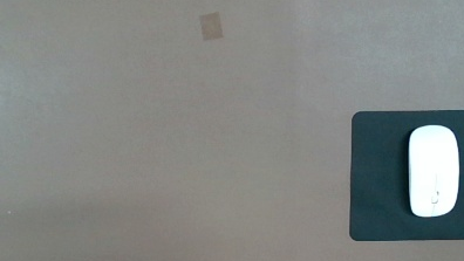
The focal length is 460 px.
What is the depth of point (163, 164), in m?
0.568
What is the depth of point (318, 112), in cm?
55.3
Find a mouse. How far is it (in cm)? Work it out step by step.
Position in the image: (432, 171)
Endpoints: (433, 125), (433, 217)
Apparent span = 217 - 125 = 92 px
Actual span: about 11.1 cm
Distance from the camera = focal length * actual span / apparent span = 460 * 11.1 / 92 = 55.5 cm
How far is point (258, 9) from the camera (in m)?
0.536
